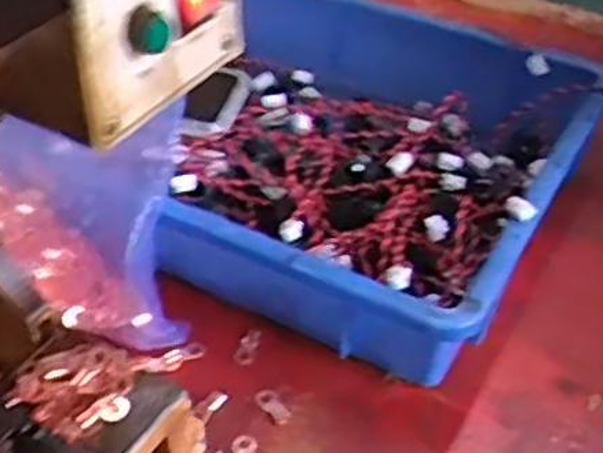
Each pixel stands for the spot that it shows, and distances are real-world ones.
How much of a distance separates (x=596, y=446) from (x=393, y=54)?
0.348m

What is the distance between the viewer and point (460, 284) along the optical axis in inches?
20.39

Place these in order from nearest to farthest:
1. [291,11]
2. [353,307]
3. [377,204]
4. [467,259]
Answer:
[353,307], [467,259], [377,204], [291,11]

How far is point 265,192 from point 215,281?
8.6cm

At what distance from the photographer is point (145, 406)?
16.57 inches

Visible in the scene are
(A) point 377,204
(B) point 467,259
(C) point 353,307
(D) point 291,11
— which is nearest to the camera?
(C) point 353,307

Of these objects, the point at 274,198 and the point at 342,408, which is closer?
the point at 342,408

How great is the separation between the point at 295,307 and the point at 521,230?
133 millimetres

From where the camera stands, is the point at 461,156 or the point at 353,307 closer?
the point at 353,307

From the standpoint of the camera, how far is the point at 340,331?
49.5 cm

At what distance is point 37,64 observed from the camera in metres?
0.334

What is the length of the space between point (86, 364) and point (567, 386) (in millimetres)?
267

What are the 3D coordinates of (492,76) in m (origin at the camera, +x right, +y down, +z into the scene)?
(0.138, -0.109, 0.647)

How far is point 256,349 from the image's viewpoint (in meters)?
0.533

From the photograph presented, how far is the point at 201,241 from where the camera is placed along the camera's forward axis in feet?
1.658

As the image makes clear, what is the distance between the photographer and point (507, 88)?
646 millimetres

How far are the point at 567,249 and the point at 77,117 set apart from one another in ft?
1.158

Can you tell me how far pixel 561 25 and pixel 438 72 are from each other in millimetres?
188

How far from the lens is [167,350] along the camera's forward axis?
20.84 inches

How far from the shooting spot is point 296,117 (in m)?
0.643

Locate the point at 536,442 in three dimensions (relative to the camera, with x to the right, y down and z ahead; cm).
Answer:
(12.5, 11.5, 47.4)

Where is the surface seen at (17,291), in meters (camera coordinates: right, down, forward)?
(-0.149, 0.034, 0.456)
